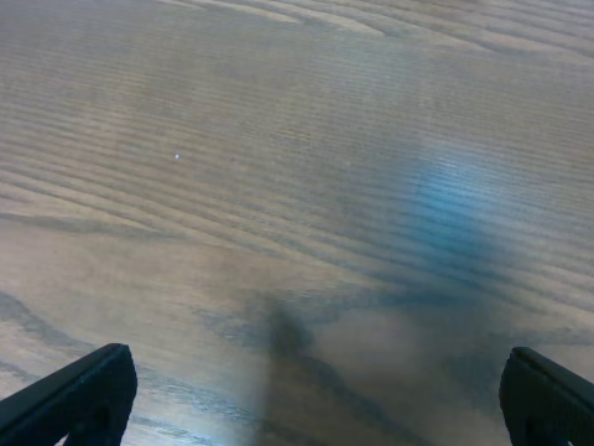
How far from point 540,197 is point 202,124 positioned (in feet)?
0.665

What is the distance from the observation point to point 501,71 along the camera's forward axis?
0.856ft

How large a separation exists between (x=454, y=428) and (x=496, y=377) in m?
0.030

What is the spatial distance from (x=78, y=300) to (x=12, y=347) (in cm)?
3.5

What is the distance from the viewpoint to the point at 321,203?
0.222m

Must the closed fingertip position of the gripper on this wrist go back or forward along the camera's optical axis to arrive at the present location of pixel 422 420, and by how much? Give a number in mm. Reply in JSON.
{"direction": "forward", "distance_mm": 77}

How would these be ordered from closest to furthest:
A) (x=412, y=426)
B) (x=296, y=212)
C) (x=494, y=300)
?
1. (x=412, y=426)
2. (x=494, y=300)
3. (x=296, y=212)

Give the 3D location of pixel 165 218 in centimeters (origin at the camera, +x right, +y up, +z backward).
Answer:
(-7.2, 0.2, -22.4)

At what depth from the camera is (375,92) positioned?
25.7 cm

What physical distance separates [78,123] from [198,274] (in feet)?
0.443

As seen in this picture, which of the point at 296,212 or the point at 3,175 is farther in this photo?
the point at 3,175

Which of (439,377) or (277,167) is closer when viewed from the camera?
(439,377)

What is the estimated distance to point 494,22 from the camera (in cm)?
28.3

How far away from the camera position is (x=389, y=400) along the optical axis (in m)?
0.176

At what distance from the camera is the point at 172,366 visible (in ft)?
0.618

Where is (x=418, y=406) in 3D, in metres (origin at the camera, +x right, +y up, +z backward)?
(0.054, -0.081, -0.174)

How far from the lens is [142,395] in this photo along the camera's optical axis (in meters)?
0.183

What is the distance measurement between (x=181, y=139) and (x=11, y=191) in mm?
101

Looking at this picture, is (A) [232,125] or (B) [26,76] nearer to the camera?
(A) [232,125]

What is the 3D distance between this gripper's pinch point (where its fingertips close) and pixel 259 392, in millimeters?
98

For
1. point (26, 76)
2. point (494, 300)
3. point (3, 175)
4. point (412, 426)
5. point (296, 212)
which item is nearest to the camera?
point (412, 426)

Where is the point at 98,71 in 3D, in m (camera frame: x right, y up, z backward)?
(-0.136, 0.104, -0.279)

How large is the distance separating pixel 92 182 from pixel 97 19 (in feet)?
0.490

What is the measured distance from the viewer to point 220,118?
25.4cm

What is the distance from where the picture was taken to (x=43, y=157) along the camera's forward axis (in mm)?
247

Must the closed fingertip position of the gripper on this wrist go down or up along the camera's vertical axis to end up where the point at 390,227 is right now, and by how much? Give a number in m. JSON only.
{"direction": "up", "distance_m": 0.032}

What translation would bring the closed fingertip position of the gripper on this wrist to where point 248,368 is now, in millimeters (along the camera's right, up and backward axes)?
(-26, -33, -91)
